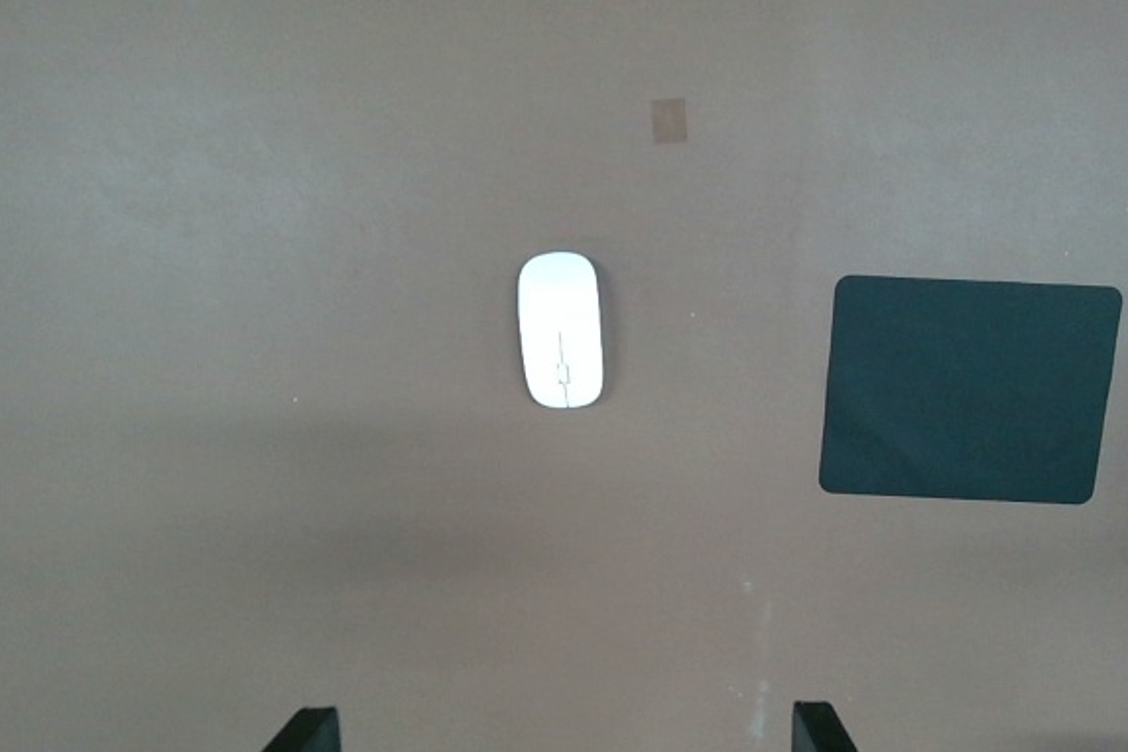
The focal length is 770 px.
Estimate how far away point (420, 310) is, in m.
0.569
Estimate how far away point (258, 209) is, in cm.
55.9
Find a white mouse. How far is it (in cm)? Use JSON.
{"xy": [562, 343], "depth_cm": 55.8}
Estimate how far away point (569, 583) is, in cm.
60.4
